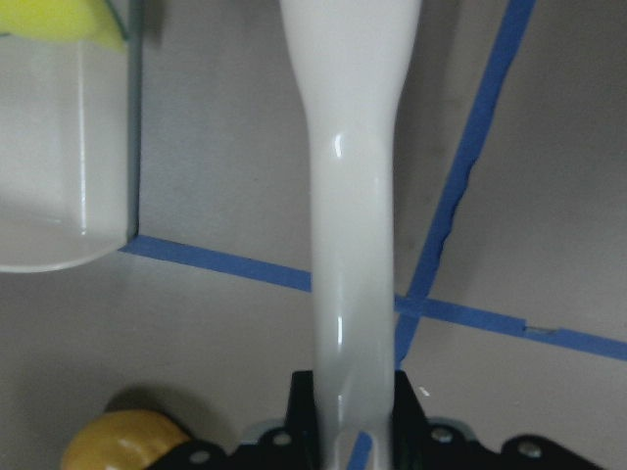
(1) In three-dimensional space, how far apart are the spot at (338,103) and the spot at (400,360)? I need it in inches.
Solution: Estimated: 5.6 inches.
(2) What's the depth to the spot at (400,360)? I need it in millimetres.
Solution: Estimated at 219 millimetres.
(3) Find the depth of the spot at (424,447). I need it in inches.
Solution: 4.3 inches.
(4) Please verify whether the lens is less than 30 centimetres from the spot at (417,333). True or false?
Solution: true
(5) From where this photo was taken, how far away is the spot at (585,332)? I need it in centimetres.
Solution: That's 21.2 centimetres.
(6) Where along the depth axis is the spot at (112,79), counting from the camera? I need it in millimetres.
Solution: 173 millimetres from the camera.
